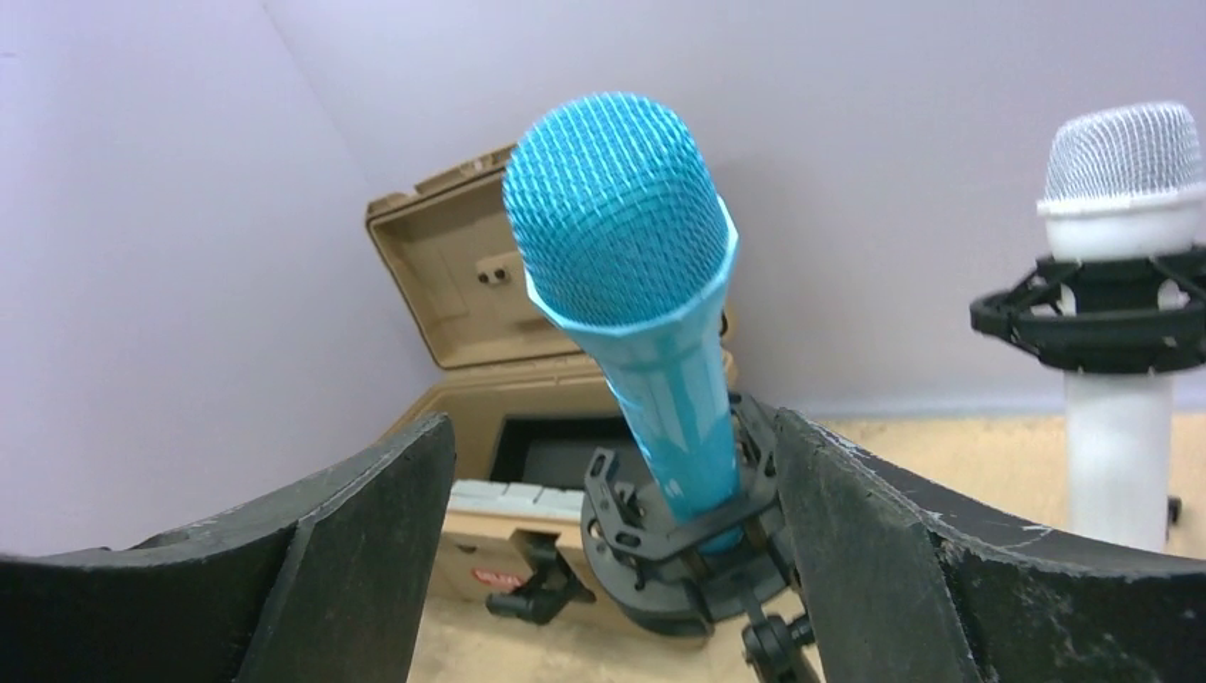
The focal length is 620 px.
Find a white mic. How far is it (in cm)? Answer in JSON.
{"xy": [1119, 207], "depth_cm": 21.0}
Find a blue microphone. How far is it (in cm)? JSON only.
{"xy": [622, 224], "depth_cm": 11.7}
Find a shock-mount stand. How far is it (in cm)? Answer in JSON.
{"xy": [680, 589], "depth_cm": 23.1}
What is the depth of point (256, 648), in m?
0.070
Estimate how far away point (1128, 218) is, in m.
0.211
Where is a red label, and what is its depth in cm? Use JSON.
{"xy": [495, 576], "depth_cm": 61.7}
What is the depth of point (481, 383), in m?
0.790
